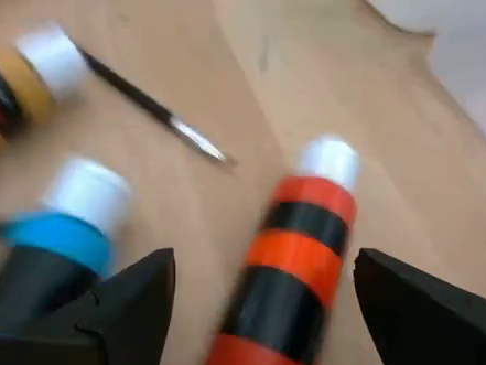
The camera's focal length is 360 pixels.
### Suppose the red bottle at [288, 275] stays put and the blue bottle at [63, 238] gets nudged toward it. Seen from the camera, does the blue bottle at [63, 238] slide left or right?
right

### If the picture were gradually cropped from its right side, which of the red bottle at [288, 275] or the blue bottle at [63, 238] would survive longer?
the blue bottle

